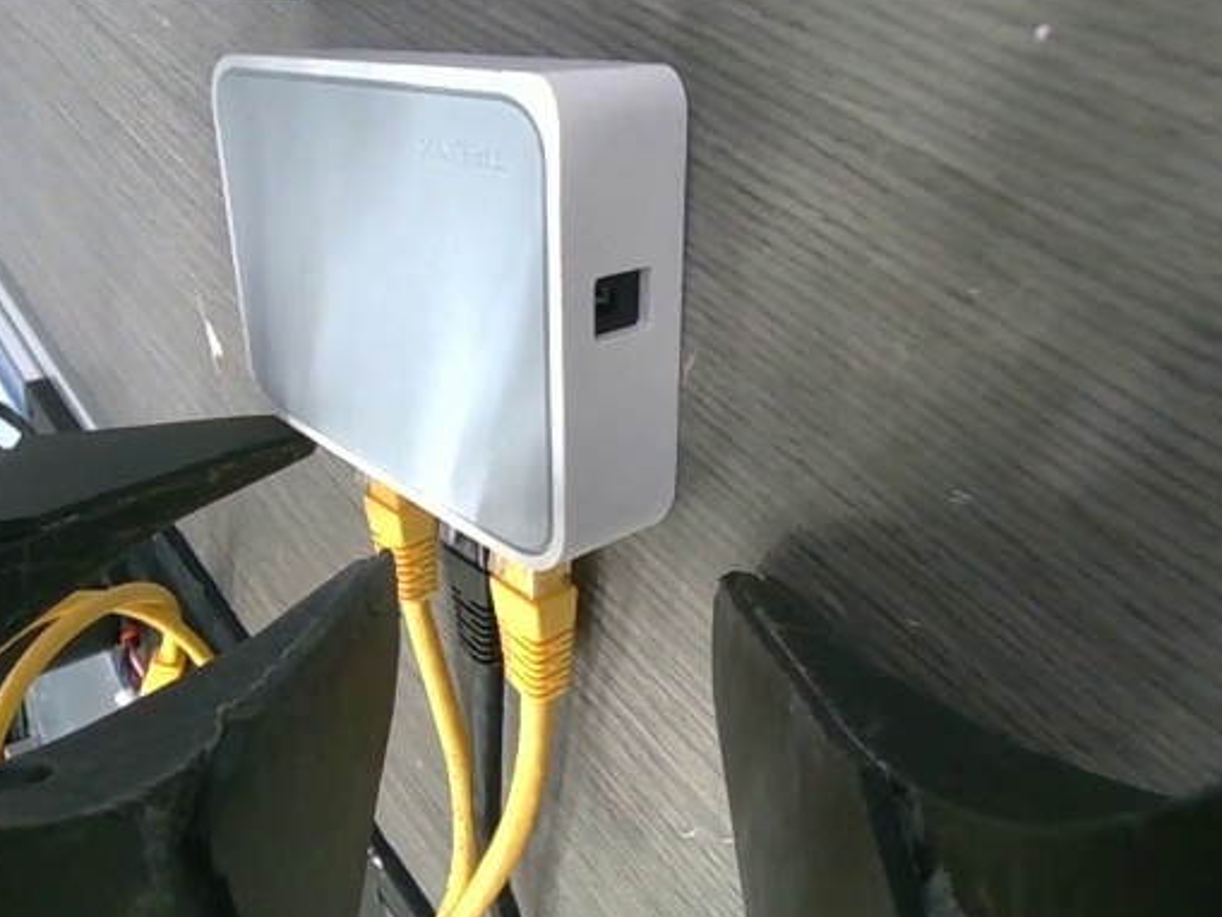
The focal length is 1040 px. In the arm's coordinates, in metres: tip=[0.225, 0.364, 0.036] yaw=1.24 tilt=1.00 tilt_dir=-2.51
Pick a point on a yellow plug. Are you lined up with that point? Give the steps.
Yellow plug: at (541, 622)
Where the gripper would land, going straight down: (572, 576)
Gap right in the picture ≈ -0.014 m
Gap up in the picture ≈ -0.015 m
Picture right, in the arm's axes = (cos(yaw), sin(yaw)) = (cos(1.24), sin(1.24)) = (0.325, 0.946)
Picture up, in the arm's axes = (-sin(yaw), cos(yaw)) = (-0.946, 0.325)
Move = gap right · picture right + gap up · picture up = -0.014 · (0.325, 0.946) + (-0.015) · (-0.946, 0.325) = (0.010, -0.018) m
Goal = tip + move = (0.225, 0.364) + (0.010, -0.018) = (0.235, 0.346) m
Length of the move = √(0.010² + (-0.018)²) = 0.021 m
Lined up (within 0.02 m)? 0.021 ≥ 0.02, so no
